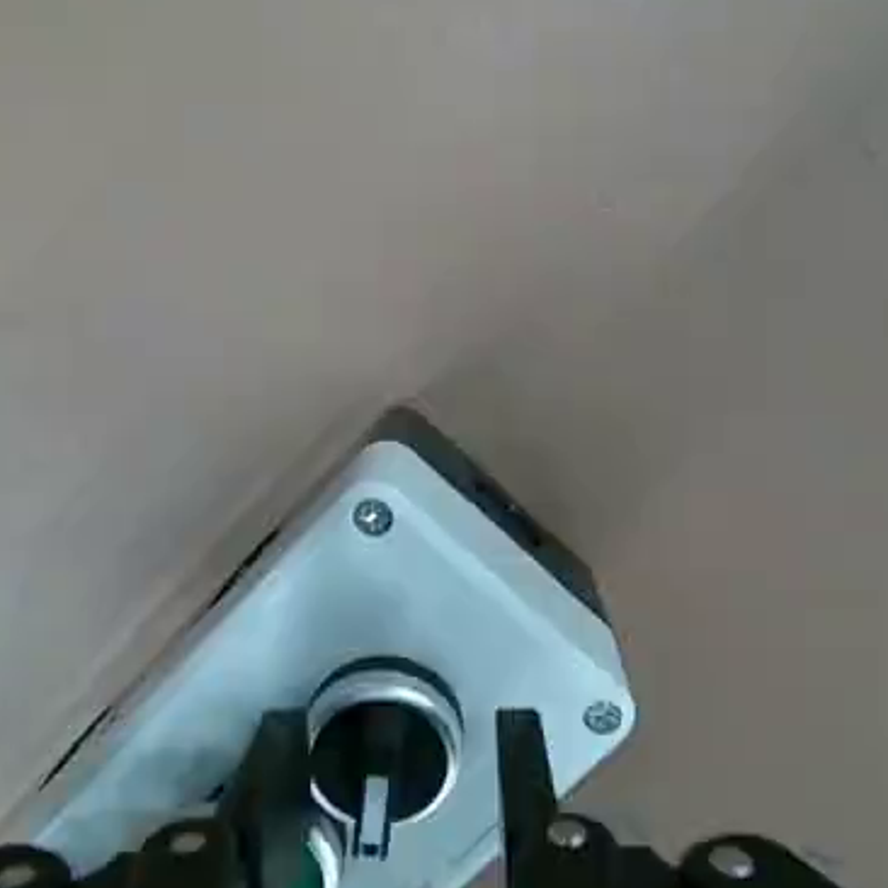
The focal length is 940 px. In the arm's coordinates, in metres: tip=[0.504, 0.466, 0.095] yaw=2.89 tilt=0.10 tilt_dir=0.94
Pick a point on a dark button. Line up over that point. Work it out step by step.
Dark button: at (379, 731)
Spot straight below the gripper: (411, 725)
Gap right in the picture ≈ -0.005 m
Gap up in the picture ≈ 0.000 m
Picture right, in the arm's axes = (cos(yaw), sin(yaw)) = (cos(2.89), sin(2.89)) = (-0.969, 0.249)
Picture up, in the arm's axes = (-sin(yaw), cos(yaw)) = (-0.249, -0.969)
Move = gap right · picture right + gap up · picture up = -0.005 · (-0.969, 0.249) + 0.000 · (-0.249, -0.969) = (0.005, -0.001) m
New position = tip + move = (0.504, 0.466) + (0.005, -0.001) = (0.509, 0.465) m
Length of the move = √(0.005² + (-0.001)²) = 0.005 m
Lined up before moving (within 0.02 m)? 0.005 < 0.02, so yes
